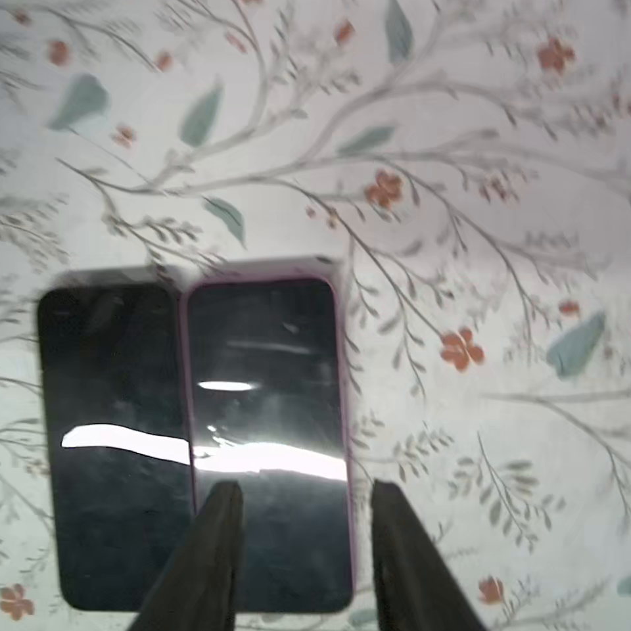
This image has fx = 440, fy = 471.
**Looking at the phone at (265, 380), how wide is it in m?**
0.070

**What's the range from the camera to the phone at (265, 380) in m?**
0.198

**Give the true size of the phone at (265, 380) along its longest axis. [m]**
0.143

